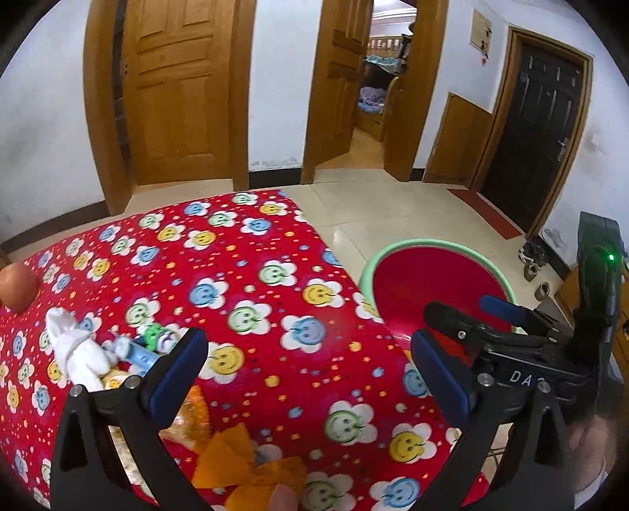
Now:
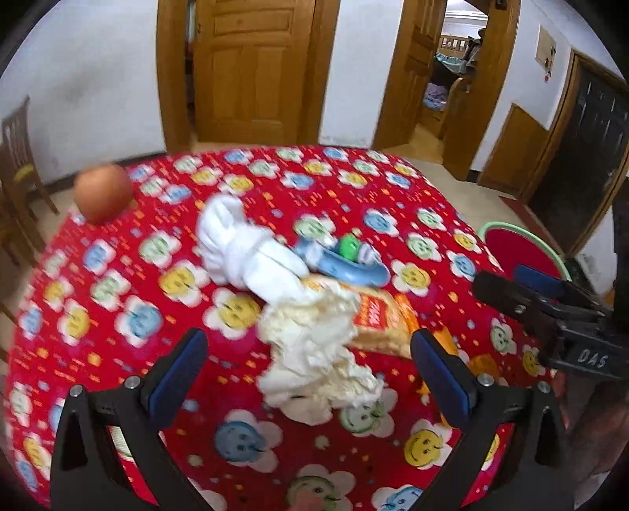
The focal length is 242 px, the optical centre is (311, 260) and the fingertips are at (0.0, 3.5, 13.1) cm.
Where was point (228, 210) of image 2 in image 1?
[53, 321]
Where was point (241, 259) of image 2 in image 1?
[62, 362]
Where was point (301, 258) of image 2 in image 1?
[111, 353]
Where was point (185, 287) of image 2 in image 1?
[58, 373]
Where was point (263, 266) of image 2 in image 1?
[77, 366]
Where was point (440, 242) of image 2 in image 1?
[278, 305]
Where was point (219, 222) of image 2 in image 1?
[50, 331]
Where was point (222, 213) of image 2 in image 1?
[49, 325]
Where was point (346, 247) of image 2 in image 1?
[148, 338]
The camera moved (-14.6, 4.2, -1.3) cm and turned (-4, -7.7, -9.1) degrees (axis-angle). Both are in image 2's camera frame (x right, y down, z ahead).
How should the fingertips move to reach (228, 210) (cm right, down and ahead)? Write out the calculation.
Same point in image 1: (53, 321)
Lens distortion: too large to triangulate
Depth by eye ≈ 14.7 cm
Right of the camera ≈ -5.3 cm
Down from the camera ≈ -3.2 cm
From the fingertips = (right, down, depth) − fingertips = (-5.3, -3.2, 14.7) − (0.0, 3.5, 13.1) = (-5.3, -6.7, 1.6) cm
Between the fingers? no
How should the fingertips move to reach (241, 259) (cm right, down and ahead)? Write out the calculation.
Same point in image 1: (62, 362)
Lens distortion: too large to triangulate
Depth by eye ≈ 13.9 cm
Right of the camera ≈ -4.2 cm
Down from the camera ≈ 0.0 cm
From the fingertips = (right, down, depth) − fingertips = (-4.2, 0.0, 13.9) − (0.0, 3.5, 13.1) = (-4.2, -3.5, 0.8) cm
Between the fingers? no
